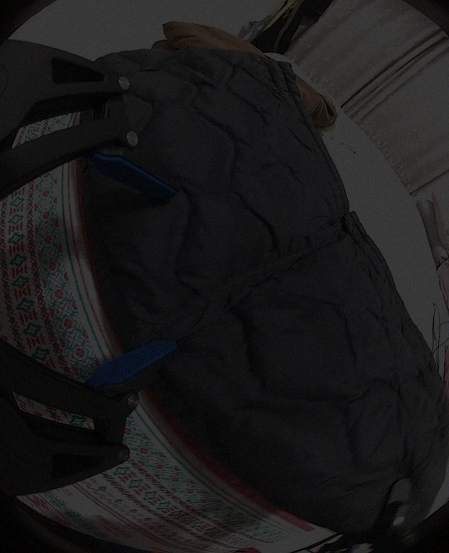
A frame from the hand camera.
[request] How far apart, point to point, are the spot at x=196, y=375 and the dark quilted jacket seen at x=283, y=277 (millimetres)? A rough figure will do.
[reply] roughly 79 millimeters
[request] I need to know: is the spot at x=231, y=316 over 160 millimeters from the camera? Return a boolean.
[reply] false
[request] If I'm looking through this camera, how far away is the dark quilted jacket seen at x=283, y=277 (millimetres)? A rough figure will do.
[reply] roughly 133 millimeters
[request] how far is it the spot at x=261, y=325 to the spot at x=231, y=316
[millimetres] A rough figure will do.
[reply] roughly 17 millimeters
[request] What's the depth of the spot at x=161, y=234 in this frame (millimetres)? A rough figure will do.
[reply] roughly 107 millimeters
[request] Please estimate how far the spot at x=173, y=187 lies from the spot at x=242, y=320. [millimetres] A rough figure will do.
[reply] roughly 78 millimeters
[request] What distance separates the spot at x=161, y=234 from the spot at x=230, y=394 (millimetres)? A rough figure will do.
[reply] roughly 89 millimeters
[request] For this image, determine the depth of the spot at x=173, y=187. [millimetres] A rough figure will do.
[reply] roughly 97 millimeters
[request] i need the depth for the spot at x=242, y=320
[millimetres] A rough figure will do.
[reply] roughly 113 millimeters
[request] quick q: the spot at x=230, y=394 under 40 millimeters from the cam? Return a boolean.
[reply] false
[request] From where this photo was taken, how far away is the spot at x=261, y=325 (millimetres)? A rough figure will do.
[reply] roughly 110 millimeters
